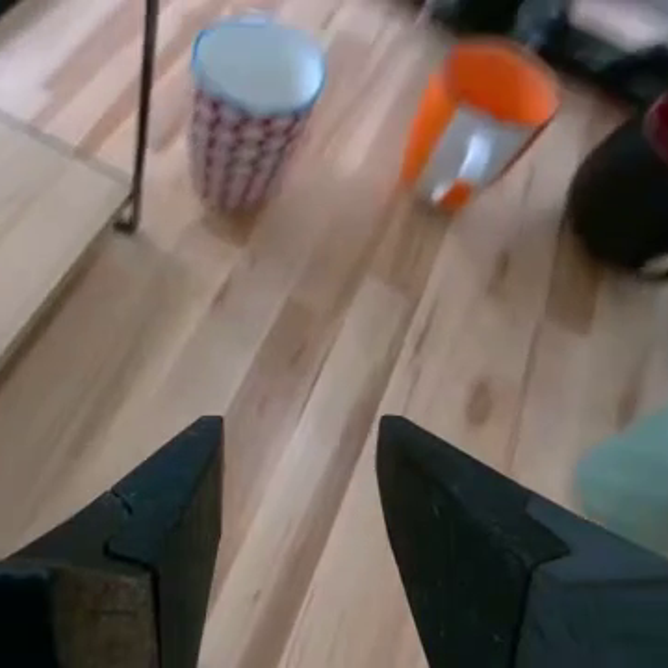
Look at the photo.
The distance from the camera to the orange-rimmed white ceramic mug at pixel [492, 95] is 0.441 meters.
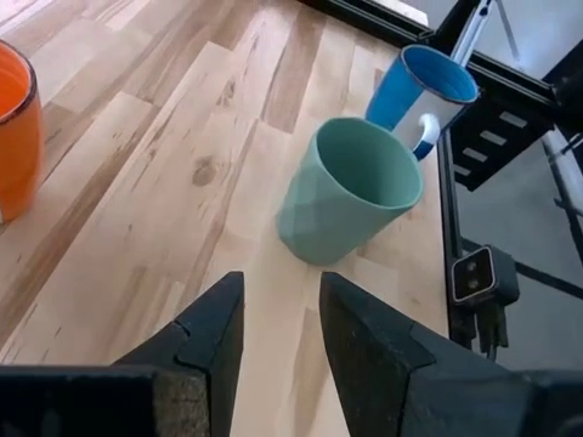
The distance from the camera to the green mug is 0.262 meters.
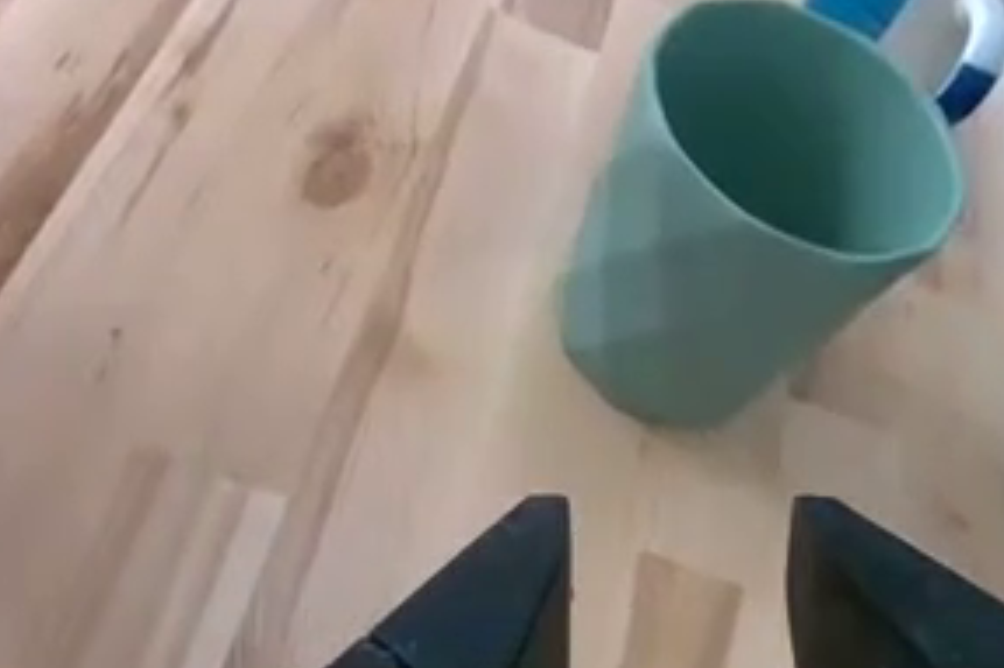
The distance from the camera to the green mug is 0.334 meters.
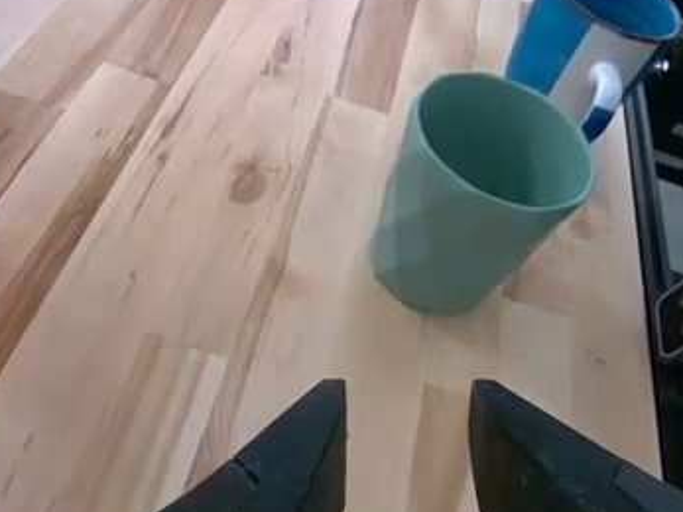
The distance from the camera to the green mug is 0.324 meters.
